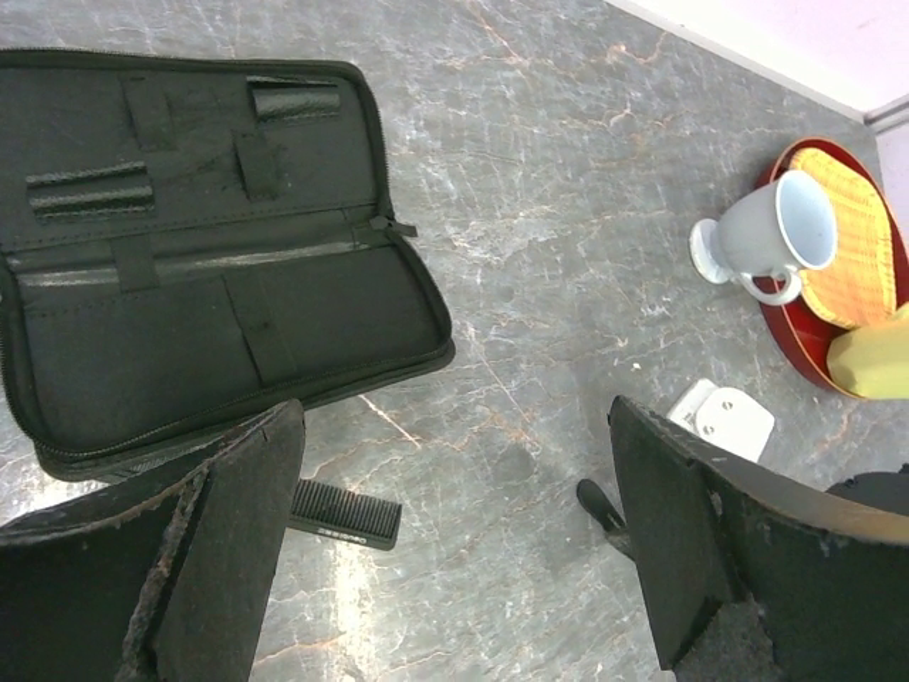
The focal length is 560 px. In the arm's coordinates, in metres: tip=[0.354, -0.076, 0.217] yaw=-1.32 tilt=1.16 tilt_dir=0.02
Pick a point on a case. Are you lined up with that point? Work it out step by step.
Case: pixel (209, 266)
Where the gripper would land, going straight down: (296, 445)
Gap right in the image ≈ -0.057 m
Gap up in the image ≈ 0.097 m
Image right, in the arm's axes = (cos(yaw), sin(yaw)) = (cos(-1.32), sin(-1.32)) = (0.248, -0.969)
Image up, in the arm's axes = (-sin(yaw), cos(yaw)) = (0.969, 0.248)
Move = gap right · image right + gap up · image up = -0.057 · (0.248, -0.969) + 0.097 · (0.969, 0.248) = (0.080, 0.079) m
Target = tip + move = (0.354, -0.076) + (0.080, 0.079) = (0.434, 0.003) m
Distance to move = √(0.080² + 0.079²) = 0.112 m
Lined up (within 0.02 m)? 0.112 ≥ 0.02, so no
